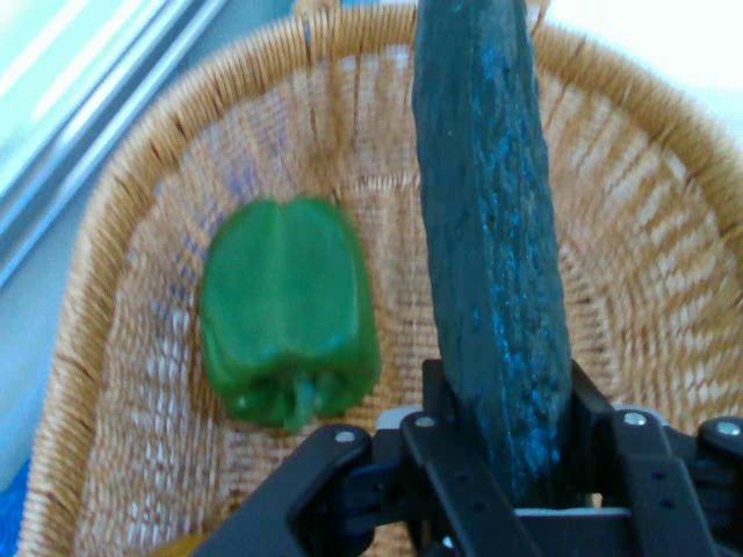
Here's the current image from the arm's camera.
Estimate depth: the cucumber.
(A) 14cm
(B) 25cm
(A)
Do you know how wide the pepper is?
(A) 4cm
(B) 6cm
(C) 3cm
(B)
What's the range from the camera to the basket?
(A) 31cm
(B) 17cm
(A)
What is the length of the pepper at its widest or tallest, whichever is longer?
(A) 9cm
(B) 15cm
(A)
